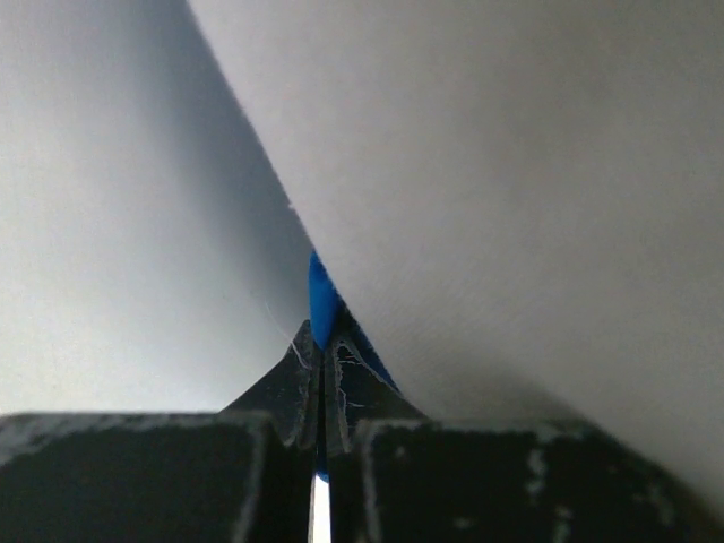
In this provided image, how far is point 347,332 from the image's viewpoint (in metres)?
0.129

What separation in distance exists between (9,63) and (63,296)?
0.251ft

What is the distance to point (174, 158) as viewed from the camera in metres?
0.186

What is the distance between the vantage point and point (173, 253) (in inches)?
7.55

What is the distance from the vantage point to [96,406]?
0.179m

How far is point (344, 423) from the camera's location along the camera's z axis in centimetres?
7.8

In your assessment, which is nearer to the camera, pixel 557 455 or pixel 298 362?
pixel 557 455

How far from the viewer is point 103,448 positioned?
0.032 m

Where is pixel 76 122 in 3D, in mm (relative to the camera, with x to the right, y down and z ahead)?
(-97, -50, 158)

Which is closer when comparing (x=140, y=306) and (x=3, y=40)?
(x=3, y=40)

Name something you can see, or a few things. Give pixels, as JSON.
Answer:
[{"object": "pillowcase", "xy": [319, 296]}, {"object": "pillow", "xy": [583, 170]}]

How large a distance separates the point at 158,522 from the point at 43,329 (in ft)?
0.542

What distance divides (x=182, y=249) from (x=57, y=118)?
0.064 meters

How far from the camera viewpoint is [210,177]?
7.77 inches

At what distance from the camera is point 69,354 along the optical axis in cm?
16.9

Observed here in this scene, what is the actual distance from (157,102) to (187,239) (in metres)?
0.053

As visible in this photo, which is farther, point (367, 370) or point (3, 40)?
point (3, 40)

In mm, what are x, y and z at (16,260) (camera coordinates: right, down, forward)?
(-114, -4, 152)
